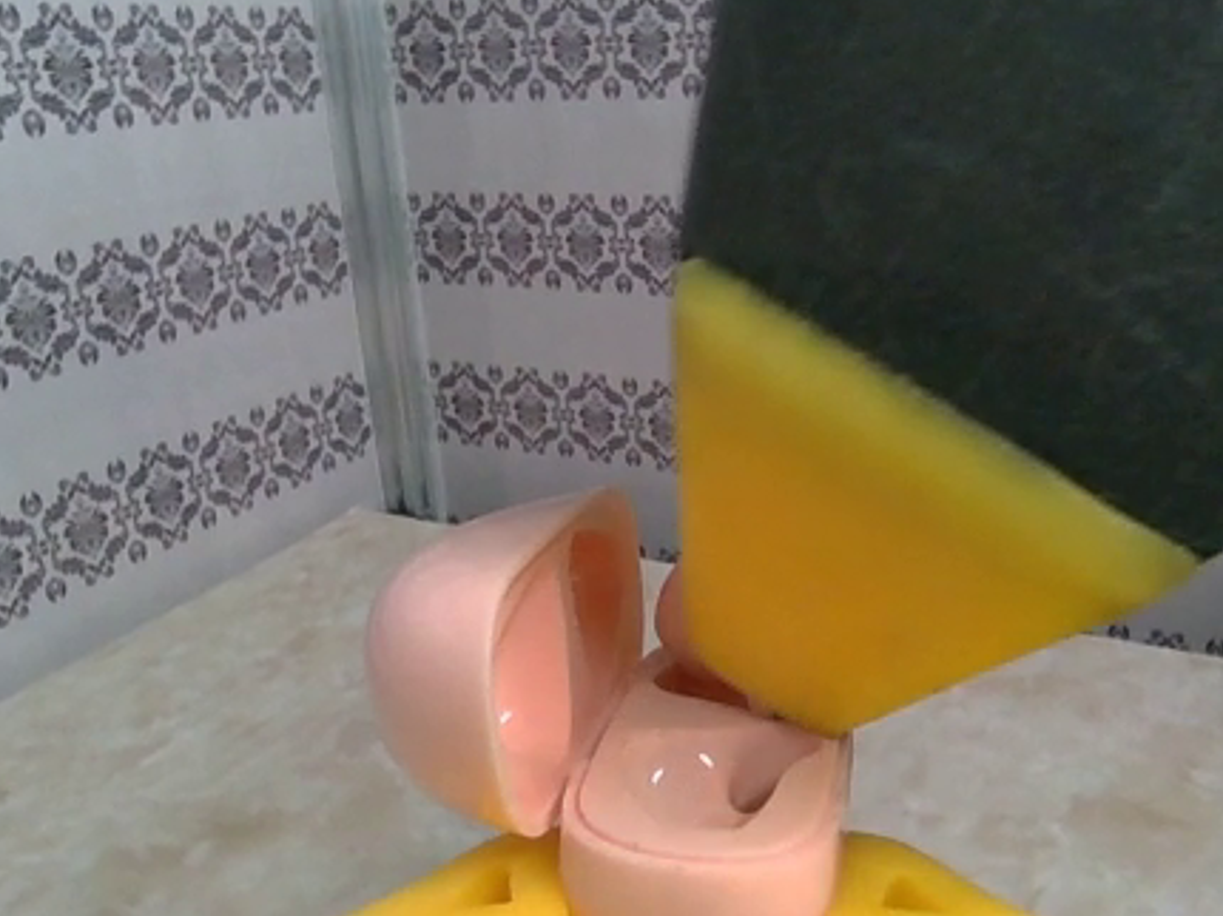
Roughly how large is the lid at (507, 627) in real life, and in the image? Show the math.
Real span: about 2.6 cm
Endpoints: (426, 787), (575, 496)
Span in pixels = sqrt((575 - 426)^2 + (787 - 496)^2) = 327 px
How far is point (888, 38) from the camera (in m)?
0.060
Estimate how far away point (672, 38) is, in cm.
72.5
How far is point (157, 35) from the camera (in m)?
0.694
